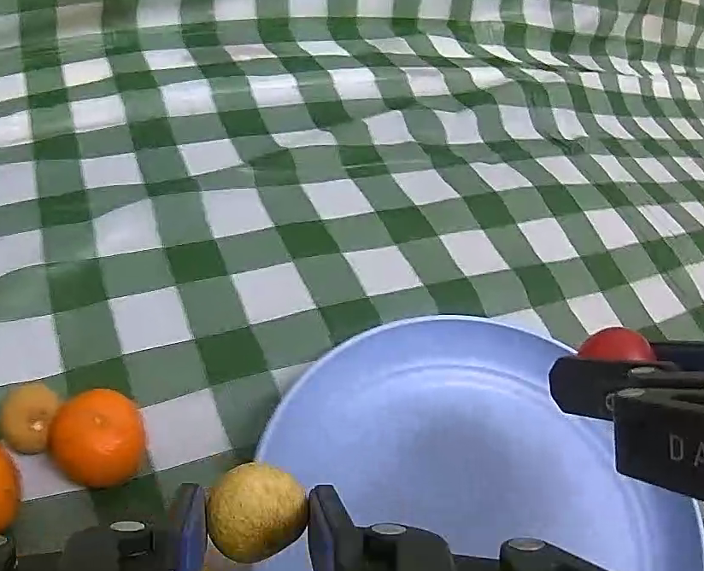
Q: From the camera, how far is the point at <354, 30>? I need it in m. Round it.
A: 0.51 m
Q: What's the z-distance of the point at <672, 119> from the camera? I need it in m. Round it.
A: 0.58 m
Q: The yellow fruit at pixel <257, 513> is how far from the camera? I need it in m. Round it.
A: 0.13 m
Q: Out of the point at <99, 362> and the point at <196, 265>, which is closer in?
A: the point at <99, 362>
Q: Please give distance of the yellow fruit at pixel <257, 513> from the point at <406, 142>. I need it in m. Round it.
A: 0.32 m
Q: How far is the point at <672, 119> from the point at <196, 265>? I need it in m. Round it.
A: 0.52 m
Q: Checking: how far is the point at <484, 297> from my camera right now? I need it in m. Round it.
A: 0.34 m
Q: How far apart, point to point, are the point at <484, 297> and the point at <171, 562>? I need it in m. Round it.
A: 0.26 m
